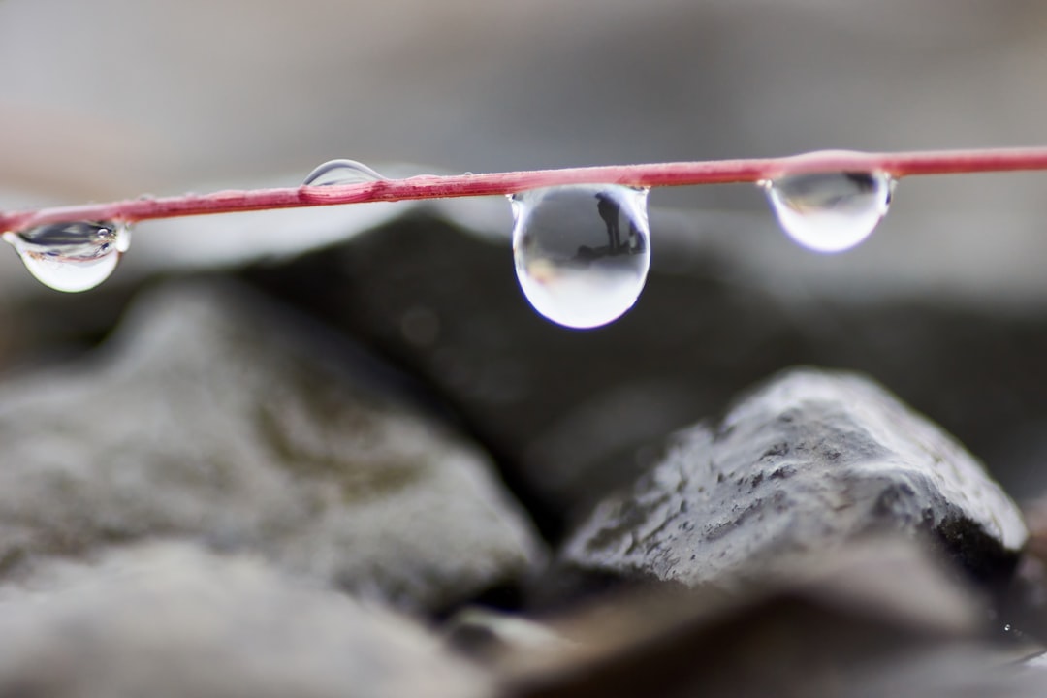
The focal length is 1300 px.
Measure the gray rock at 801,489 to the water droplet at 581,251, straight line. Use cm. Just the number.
0.8

